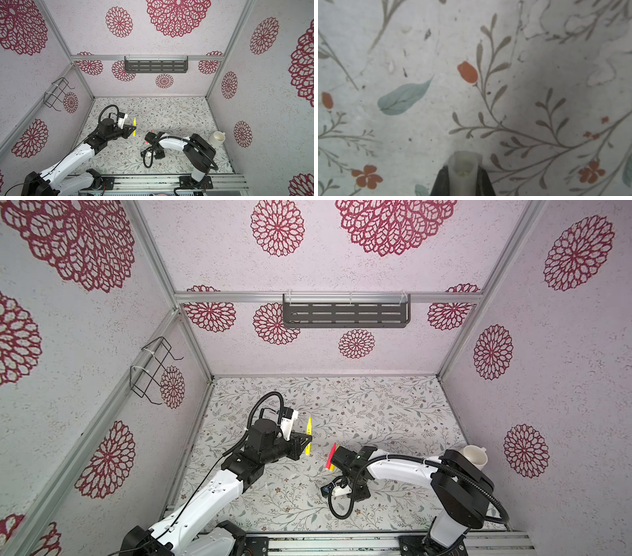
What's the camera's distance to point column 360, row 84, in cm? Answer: 7.5 cm, roughly.
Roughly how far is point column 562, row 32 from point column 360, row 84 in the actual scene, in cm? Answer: 9.3 cm or so.
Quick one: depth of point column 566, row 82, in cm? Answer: 8.0 cm from the camera.
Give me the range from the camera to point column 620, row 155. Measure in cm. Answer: Somewhere near 10.1 cm.
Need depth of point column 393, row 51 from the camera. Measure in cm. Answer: About 6.9 cm from the camera.
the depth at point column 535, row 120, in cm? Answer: Point column 535, row 120 sits about 8.8 cm away.
